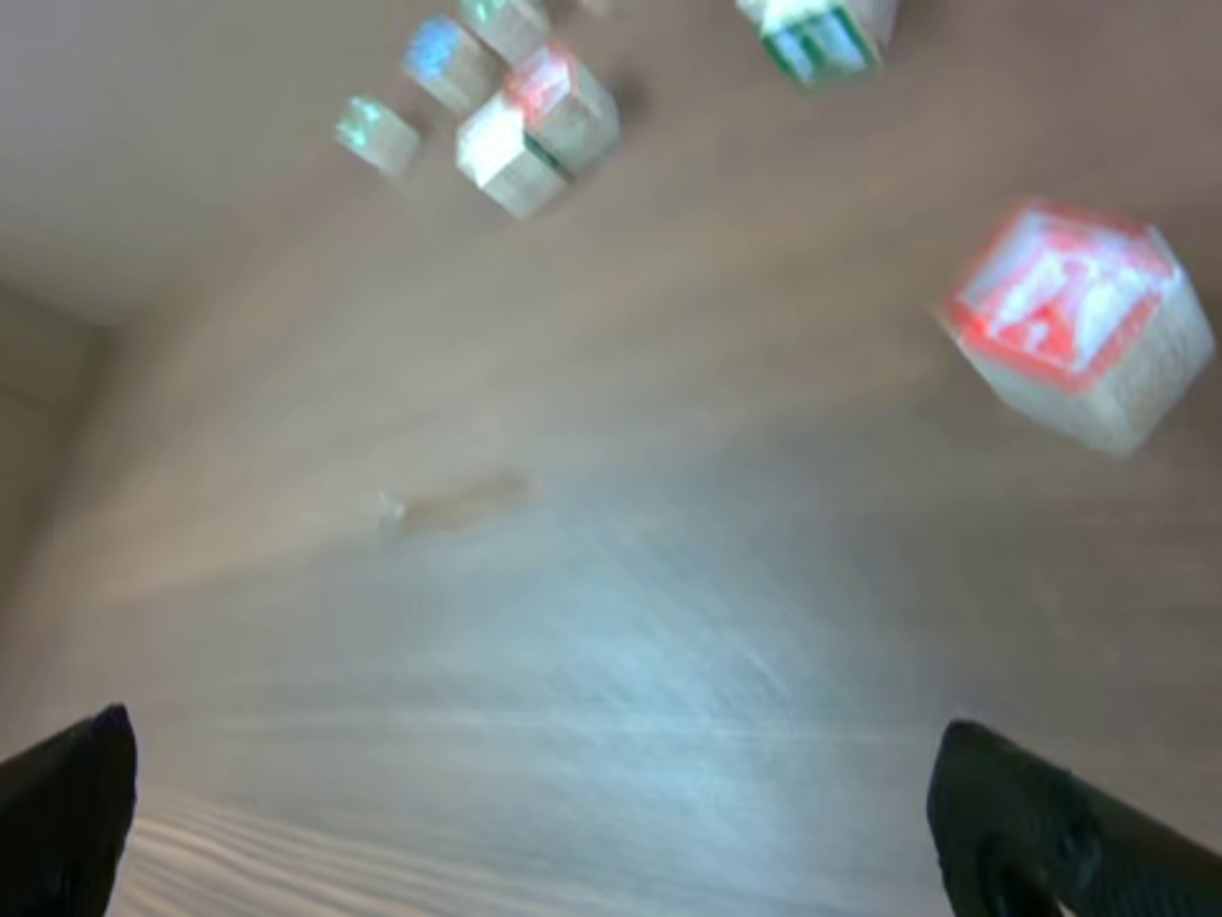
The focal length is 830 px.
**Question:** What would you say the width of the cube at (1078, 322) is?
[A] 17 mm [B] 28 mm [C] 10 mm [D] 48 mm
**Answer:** [D]

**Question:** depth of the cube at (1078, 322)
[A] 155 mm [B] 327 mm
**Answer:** [A]

